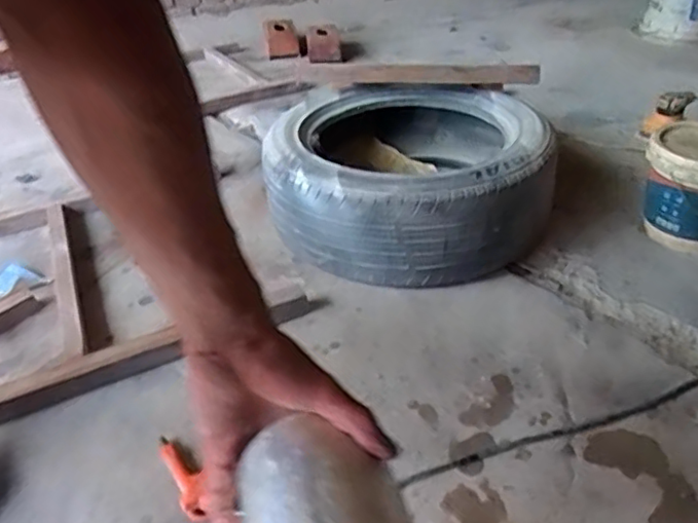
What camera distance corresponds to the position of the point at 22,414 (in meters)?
0.992

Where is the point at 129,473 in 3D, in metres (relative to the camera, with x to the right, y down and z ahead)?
(-0.300, 0.289, 0.901)

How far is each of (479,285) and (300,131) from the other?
473 millimetres

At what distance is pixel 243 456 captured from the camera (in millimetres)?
440

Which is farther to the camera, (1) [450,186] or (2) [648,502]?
(1) [450,186]

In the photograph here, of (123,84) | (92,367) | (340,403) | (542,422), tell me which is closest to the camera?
(123,84)

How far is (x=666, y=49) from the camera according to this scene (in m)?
2.459

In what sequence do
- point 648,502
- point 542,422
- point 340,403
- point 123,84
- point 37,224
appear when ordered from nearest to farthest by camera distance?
point 123,84
point 340,403
point 648,502
point 542,422
point 37,224

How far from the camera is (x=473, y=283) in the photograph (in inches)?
47.22

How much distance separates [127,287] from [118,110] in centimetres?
98.6

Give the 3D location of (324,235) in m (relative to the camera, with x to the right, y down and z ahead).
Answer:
(-0.044, -0.048, 1.163)

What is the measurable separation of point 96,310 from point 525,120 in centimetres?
91.1

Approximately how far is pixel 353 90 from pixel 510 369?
2.602 feet

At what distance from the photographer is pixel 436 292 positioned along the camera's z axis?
3.883 ft

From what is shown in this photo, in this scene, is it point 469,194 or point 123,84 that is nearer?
point 123,84

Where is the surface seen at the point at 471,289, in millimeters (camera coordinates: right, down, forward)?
(232, 52, 1194)

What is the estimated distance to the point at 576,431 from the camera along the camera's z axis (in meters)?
0.896

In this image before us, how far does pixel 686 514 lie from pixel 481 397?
300 millimetres

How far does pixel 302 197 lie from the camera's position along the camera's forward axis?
1.154 m

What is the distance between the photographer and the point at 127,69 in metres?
0.343

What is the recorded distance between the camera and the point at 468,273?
46.28 inches

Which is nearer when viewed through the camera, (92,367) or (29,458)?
(29,458)

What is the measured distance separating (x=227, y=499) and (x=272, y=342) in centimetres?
11.3
